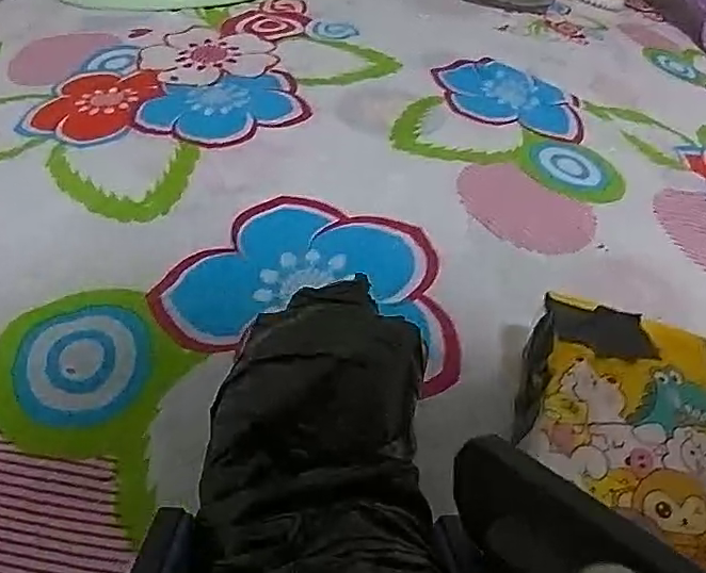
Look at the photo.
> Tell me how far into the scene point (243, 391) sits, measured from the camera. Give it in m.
Point (243, 391) sits about 0.122 m away.
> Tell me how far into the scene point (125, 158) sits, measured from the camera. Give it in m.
Point (125, 158) sits about 0.230 m away.
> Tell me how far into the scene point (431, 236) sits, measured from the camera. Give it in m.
Point (431, 236) sits about 0.214 m away.
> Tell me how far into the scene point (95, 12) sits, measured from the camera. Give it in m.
Point (95, 12) sits about 0.353 m away.
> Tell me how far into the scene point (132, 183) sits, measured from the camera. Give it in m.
Point (132, 183) sits about 0.219 m away.
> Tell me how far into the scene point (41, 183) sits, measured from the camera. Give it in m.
Point (41, 183) sits about 0.214 m away.
